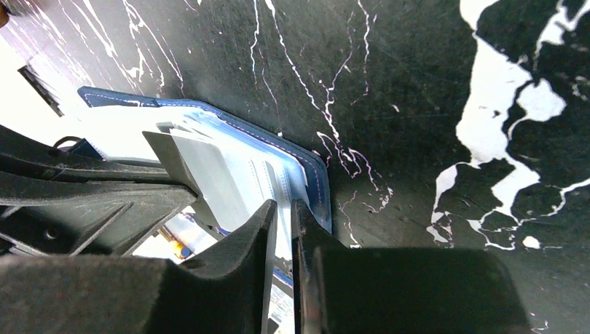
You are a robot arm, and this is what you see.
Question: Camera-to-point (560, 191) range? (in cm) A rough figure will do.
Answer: 7 centimetres.

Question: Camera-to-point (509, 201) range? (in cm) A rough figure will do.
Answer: 8 centimetres.

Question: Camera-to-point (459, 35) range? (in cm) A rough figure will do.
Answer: 6 centimetres.

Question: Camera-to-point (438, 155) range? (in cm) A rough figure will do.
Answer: 8 centimetres.

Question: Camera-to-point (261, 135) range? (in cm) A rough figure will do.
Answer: 13 centimetres.

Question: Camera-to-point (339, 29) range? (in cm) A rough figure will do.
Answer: 8 centimetres.

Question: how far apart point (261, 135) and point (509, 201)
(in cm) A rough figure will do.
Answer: 9 centimetres.

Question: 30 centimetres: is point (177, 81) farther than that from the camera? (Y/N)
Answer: N.

